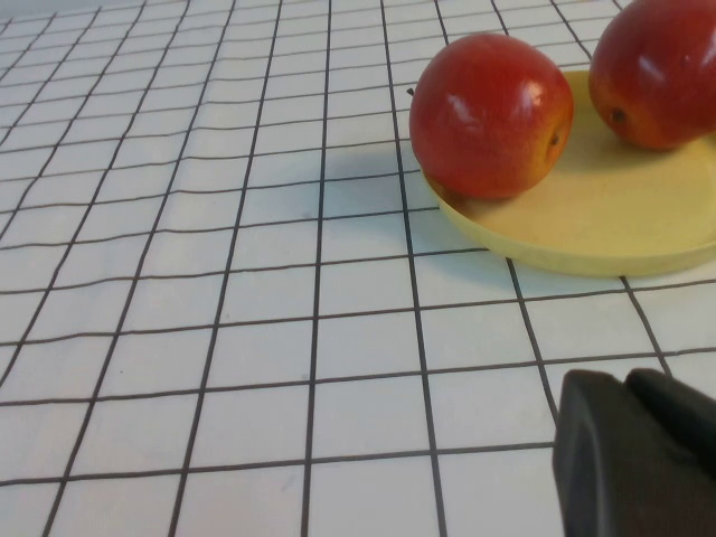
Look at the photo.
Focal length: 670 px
The yellow plate at 604,218 appears at a camera distance of 347 millimeters.
The direct distance between the apples at 492,115 and point 538,165 works out to 38 millimeters.
Between point 582,427 and the apples at 492,115, the one that comes first in depth is point 582,427.
Point 589,54 is at a depth of 492 millimeters.
Measured from the camera, point 538,165 is 338 millimeters away.
